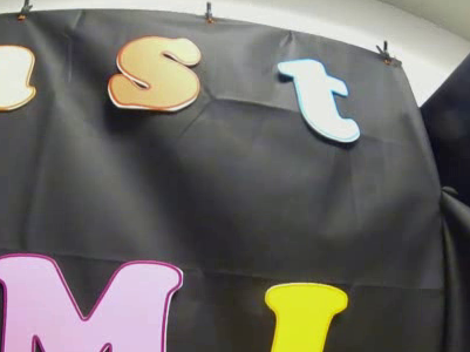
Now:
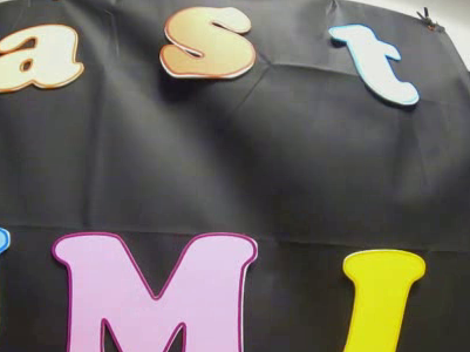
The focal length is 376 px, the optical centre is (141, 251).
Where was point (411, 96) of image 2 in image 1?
[352, 133]
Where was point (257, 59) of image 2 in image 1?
[200, 93]
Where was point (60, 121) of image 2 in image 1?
[8, 143]
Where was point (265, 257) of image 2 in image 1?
[190, 286]
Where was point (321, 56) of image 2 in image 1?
[265, 91]
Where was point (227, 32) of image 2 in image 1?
[177, 64]
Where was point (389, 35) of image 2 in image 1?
[341, 70]
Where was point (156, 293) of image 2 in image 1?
[85, 315]
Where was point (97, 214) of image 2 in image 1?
[35, 236]
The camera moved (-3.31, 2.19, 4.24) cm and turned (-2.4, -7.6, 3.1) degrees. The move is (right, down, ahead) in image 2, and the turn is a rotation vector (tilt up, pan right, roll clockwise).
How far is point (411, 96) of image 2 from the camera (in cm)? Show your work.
Match in image 1: (352, 133)
Lens distortion: too large to triangulate
Depth ~ 60.3 cm
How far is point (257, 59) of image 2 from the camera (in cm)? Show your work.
Match in image 1: (200, 93)
Lens distortion: too large to triangulate
Depth ~ 65.4 cm
